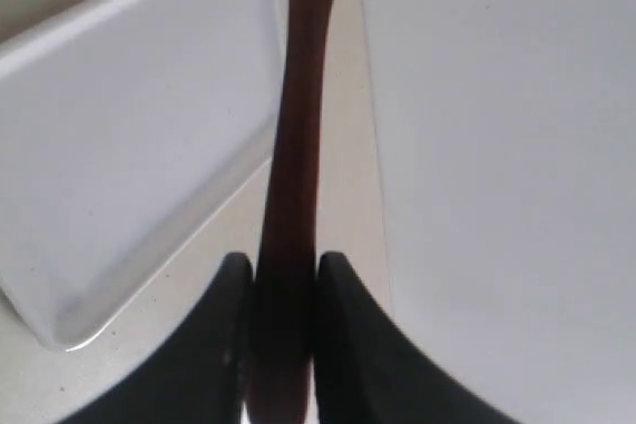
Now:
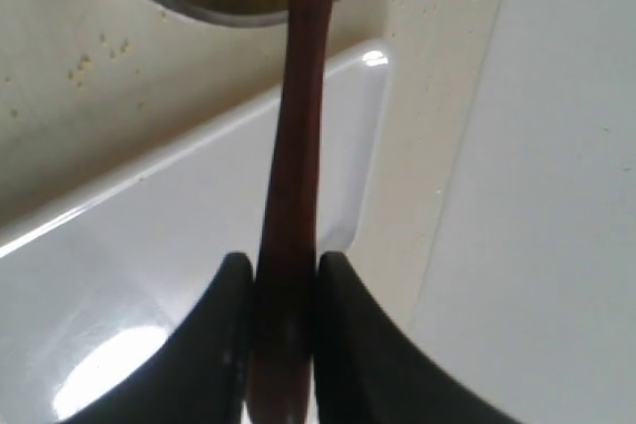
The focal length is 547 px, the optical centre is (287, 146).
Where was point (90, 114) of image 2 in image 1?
out of view
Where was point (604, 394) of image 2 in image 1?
[546, 223]
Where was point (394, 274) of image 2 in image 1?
[347, 177]
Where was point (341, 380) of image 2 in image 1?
on the gripper
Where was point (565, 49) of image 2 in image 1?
out of view
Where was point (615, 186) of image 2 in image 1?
[482, 25]
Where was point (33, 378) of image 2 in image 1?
[40, 214]
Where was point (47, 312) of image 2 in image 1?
[37, 147]
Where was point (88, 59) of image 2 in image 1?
out of view
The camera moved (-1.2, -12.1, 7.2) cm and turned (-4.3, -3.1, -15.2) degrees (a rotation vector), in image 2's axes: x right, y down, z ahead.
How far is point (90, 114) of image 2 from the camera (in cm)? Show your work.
In image 1: out of view, so can't triangulate
Estimated depth ≈ 19.1 cm
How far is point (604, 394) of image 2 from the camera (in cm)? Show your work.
In image 1: (546, 223)
Lens distortion: small
Corrected for the turn = (546, 223) rotated by (4.3, 3.1, 15.2) degrees = (555, 253)
Parallax in y = 253 - 394 = -141 px
Pixels from centre = 253 - 146 = 107 px
Depth = (focal length · move down - pixels from centre · move ahead) / parallax = (547 · (-12.1) - 107 · 7.2) / (-141) = (-6618.7 - 770.4) / (-141) = -7389.1 / (-141) = 52.4 cm
